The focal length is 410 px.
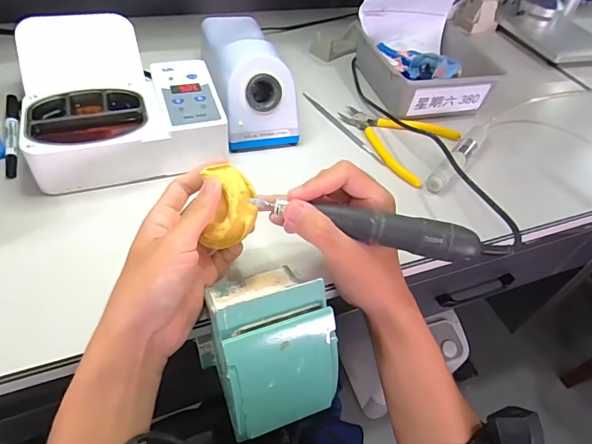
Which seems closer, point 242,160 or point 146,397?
point 146,397

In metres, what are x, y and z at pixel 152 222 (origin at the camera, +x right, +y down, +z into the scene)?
(-0.108, 0.000, 0.305)

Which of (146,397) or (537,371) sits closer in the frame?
(146,397)

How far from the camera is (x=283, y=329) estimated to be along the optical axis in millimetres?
258

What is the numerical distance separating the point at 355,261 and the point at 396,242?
0.032m

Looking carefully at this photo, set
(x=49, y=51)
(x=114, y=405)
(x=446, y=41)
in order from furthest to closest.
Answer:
(x=446, y=41), (x=49, y=51), (x=114, y=405)

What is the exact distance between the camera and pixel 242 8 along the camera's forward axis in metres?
0.756

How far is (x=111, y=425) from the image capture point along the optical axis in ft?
0.845

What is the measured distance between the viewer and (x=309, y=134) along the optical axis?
50.3 cm

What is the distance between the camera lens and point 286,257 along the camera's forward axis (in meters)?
0.370

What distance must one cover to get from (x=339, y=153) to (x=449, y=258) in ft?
0.778

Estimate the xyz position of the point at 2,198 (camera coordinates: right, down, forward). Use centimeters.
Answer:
(-27.9, -2.2, 38.5)

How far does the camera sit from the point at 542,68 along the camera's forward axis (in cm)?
72.3

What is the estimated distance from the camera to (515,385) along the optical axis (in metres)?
1.221

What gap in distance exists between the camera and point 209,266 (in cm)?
33.1

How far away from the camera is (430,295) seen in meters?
0.541

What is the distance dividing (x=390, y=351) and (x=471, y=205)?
0.673ft

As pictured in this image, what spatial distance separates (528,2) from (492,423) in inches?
32.11

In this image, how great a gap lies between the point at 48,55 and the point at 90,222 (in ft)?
0.709

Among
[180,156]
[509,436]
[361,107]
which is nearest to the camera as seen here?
[509,436]

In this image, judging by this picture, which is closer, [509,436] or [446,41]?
[509,436]

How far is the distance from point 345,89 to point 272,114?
173 millimetres

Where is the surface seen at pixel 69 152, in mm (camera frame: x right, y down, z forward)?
(-211, -65, 378)
